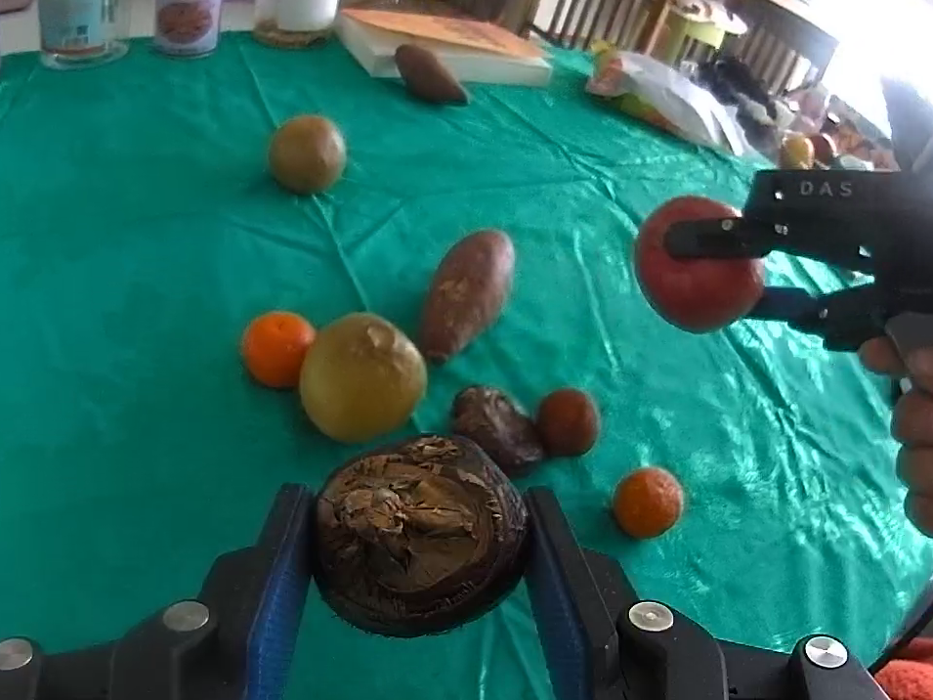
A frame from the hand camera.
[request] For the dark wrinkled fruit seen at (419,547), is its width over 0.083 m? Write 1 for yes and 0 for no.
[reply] 0
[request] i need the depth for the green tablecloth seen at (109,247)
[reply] That's 29.9 cm.
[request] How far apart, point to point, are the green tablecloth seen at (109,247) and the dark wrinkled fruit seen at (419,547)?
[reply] That's roughly 27.3 cm.
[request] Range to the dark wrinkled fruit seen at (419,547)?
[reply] Roughly 10.4 cm from the viewpoint.
